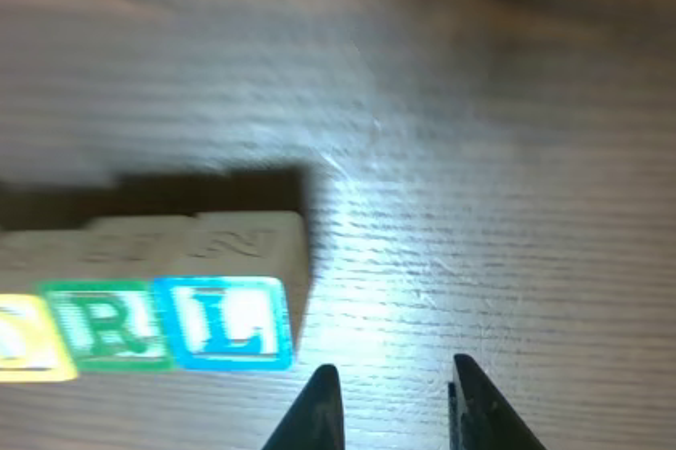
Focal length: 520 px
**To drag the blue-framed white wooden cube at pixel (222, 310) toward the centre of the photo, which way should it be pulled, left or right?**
right

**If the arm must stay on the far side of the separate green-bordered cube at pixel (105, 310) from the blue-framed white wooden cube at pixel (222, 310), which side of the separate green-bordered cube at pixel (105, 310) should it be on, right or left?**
left

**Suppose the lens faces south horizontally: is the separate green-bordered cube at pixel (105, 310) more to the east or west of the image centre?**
east

